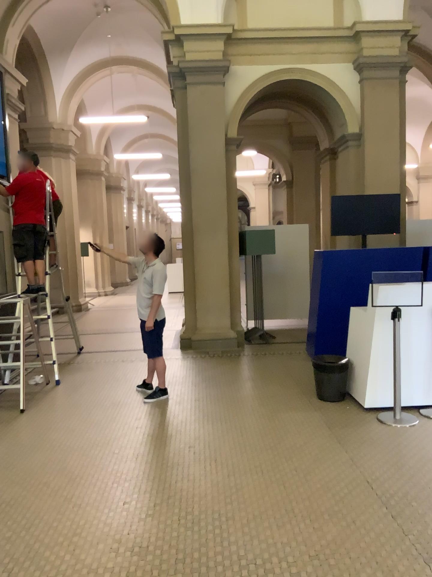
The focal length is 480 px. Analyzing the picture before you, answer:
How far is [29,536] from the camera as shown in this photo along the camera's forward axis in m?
2.68

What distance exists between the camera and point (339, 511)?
2797 millimetres

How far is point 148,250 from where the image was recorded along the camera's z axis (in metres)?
4.85

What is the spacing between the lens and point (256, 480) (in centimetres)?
319

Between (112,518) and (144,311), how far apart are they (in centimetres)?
240

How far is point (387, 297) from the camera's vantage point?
440cm

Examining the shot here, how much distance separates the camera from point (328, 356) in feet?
15.9

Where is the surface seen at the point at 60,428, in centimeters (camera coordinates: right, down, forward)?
(-137, 124, 423)

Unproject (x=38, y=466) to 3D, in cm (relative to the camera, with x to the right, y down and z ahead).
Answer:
(-130, 131, 352)

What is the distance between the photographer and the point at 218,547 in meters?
2.51

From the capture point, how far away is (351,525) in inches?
105

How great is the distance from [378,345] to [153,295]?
2204 millimetres

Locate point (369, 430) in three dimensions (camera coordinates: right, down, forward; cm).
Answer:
(126, 119, 399)

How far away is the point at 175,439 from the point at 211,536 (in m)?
1.35

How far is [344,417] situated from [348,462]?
921 mm

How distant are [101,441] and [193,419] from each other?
0.85 m

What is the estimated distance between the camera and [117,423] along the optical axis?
431cm
